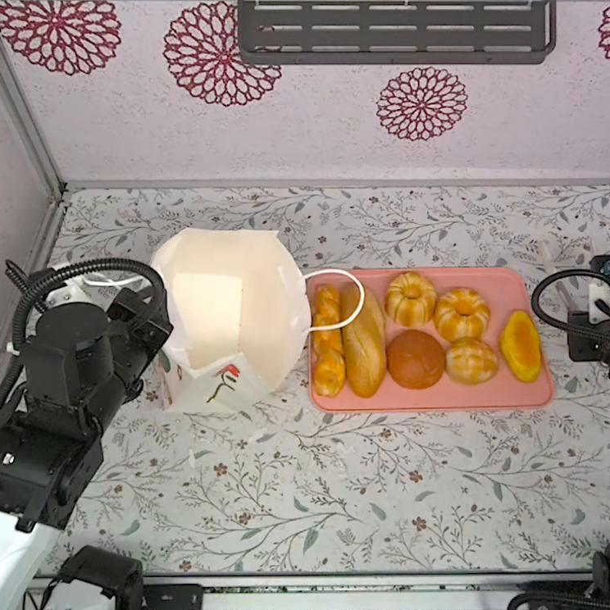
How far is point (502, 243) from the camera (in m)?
1.149
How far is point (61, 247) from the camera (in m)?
1.150
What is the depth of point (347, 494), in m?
0.856
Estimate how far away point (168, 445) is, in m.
0.905
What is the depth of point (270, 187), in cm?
124.5
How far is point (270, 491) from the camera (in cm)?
86.2
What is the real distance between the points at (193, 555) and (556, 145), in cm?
98.3
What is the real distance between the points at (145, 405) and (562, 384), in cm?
65.6
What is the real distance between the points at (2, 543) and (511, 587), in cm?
63.2
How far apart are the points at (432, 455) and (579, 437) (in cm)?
22.5
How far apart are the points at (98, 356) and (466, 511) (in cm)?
58.2
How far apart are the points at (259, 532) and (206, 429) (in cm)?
17.0
